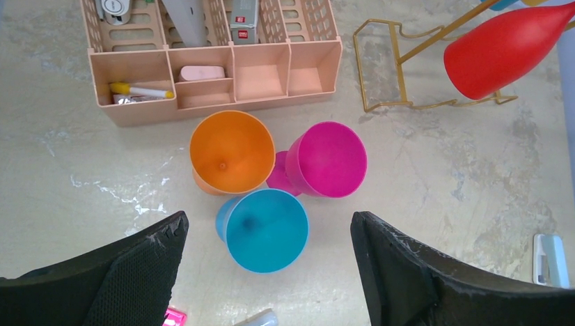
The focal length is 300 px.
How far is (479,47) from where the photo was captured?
337 millimetres

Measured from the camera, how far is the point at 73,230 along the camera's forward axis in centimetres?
38.2

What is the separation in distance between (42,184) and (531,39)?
59.1 cm

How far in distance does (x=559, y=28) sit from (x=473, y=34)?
0.075 metres

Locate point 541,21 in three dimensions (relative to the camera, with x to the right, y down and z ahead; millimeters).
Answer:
(258, -143, 299)

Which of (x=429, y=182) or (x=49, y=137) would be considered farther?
(x=429, y=182)

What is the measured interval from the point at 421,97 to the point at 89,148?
57.3 centimetres

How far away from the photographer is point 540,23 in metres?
0.299

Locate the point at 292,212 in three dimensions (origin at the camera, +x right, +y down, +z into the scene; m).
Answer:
(0.006, 0.053, 0.323)

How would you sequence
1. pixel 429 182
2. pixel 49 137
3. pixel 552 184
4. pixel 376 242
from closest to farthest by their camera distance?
pixel 376 242 < pixel 49 137 < pixel 429 182 < pixel 552 184

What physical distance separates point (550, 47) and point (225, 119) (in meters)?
0.350

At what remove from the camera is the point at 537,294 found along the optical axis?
4.4cm

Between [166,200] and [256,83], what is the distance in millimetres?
216

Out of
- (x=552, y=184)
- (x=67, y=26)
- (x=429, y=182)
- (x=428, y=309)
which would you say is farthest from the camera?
(x=552, y=184)

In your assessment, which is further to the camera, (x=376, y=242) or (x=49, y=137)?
(x=49, y=137)

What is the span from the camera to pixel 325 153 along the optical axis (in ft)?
1.291

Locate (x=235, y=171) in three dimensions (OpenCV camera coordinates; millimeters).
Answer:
(-67, 11, 388)

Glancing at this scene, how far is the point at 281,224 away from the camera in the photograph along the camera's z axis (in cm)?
34.9

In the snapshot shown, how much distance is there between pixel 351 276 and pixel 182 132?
0.353 metres

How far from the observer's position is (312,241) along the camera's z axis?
47.6 centimetres

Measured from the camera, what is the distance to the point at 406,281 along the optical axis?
0.092 metres

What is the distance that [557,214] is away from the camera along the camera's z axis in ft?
2.163

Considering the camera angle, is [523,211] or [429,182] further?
[523,211]
